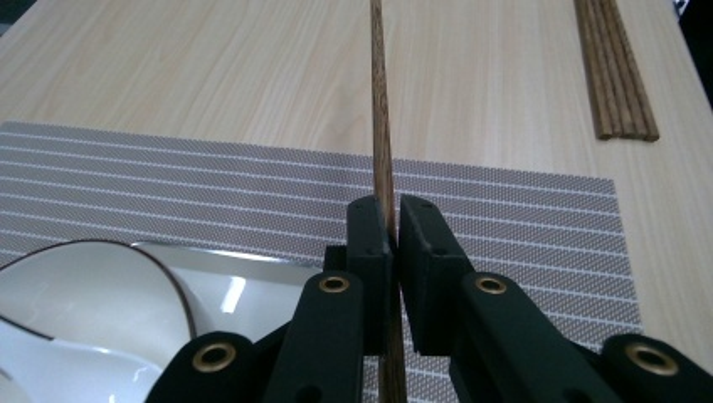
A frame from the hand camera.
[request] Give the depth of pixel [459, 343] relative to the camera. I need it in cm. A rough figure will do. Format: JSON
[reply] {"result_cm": 7}
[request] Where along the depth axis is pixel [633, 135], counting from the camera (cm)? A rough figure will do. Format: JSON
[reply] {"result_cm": 23}
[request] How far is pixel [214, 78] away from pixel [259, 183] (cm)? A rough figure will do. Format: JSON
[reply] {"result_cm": 12}
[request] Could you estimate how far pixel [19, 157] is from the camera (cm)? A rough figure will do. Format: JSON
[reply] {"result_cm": 27}
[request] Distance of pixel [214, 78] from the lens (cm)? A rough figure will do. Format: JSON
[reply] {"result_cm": 30}
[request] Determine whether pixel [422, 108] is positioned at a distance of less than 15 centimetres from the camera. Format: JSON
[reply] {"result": false}
